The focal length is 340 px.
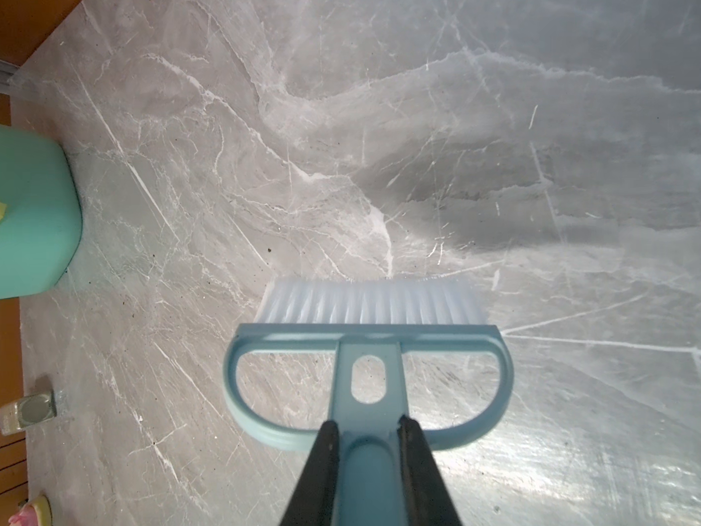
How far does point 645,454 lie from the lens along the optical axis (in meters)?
0.15

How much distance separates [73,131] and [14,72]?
1.070 feet

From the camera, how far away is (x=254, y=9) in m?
0.28

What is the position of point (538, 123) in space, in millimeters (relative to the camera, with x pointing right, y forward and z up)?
(99, 167, 69)

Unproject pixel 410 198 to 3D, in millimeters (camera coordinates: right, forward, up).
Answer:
(39, 210, 38)

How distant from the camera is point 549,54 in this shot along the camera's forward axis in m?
0.16

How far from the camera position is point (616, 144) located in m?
0.15

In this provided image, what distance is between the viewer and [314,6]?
243 mm

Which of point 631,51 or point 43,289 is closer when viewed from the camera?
point 631,51

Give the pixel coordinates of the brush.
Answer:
(369, 303)

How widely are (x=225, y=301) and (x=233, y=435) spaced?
112 mm

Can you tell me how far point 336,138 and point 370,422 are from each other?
193mm

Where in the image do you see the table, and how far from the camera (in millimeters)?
(601, 473), 162 millimeters

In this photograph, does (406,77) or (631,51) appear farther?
(406,77)

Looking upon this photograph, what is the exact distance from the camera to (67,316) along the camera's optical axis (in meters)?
0.51

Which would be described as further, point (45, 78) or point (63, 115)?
point (45, 78)

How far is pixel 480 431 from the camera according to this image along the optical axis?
105 mm

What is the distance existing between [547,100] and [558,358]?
0.408ft

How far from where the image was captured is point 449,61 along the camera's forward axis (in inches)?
7.52
